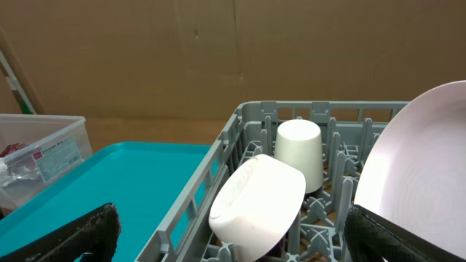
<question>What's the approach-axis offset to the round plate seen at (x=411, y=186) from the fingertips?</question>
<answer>around 108 mm</answer>
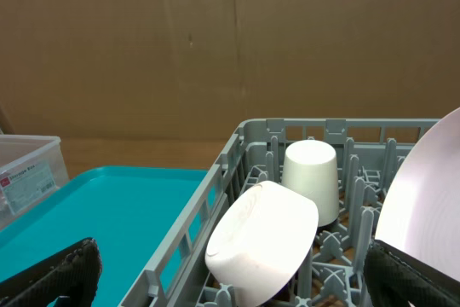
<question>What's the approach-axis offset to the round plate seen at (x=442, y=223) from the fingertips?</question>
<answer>around 106 mm</answer>
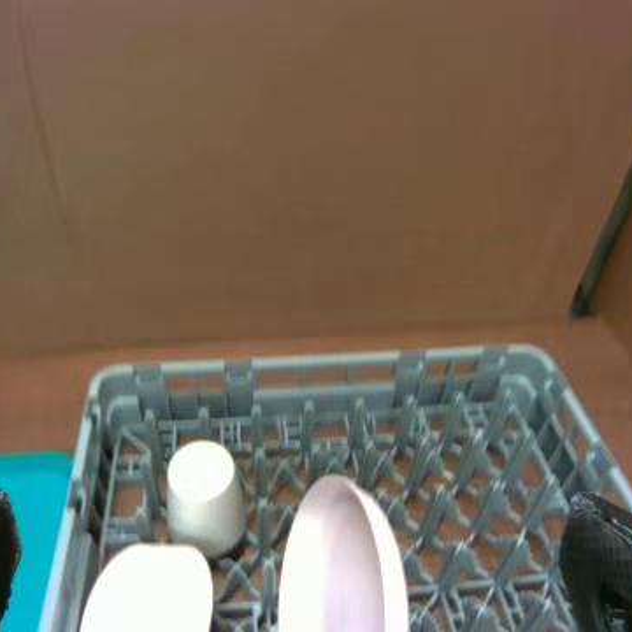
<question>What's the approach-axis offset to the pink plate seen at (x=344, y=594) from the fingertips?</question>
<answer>around 229 mm</answer>
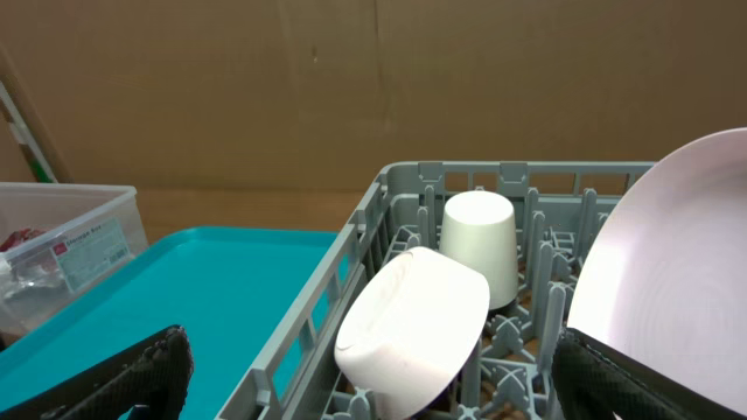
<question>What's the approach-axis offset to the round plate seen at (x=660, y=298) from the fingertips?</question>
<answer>around 108 mm</answer>
